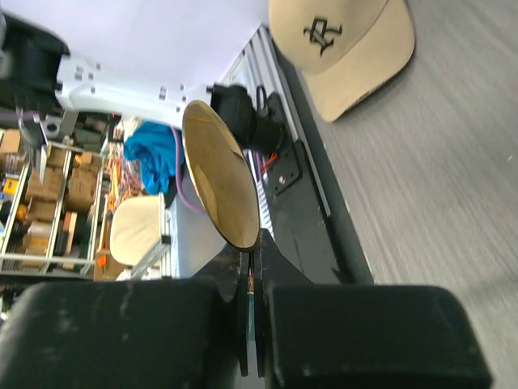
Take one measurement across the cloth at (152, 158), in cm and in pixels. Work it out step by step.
Physical size ≈ 12.9 cm
Opposite edges: (126, 158), (175, 158)
Size in the image = 175 - 126 = 49 px
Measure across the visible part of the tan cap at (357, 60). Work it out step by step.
Physical size ≈ 16.3 cm
Opposite edges: (289, 60), (408, 60)
Size in the image = 408 - 289 = 119 px
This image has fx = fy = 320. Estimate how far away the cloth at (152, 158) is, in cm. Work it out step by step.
Depth = focal length · physical size / size in the image = 320 · 12.9 / 49 = 84.2 cm
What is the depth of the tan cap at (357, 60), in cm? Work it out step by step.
Depth = focal length · physical size / size in the image = 320 · 16.3 / 119 = 43.8 cm
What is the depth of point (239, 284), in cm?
7.8
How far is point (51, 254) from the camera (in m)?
3.345
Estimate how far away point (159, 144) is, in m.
0.843
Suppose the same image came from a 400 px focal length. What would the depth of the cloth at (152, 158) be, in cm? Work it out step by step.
Depth = focal length · physical size / size in the image = 400 · 12.9 / 49 = 105.3 cm
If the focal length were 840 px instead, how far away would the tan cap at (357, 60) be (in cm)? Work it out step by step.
Depth = focal length · physical size / size in the image = 840 · 16.3 / 119 = 115.1 cm
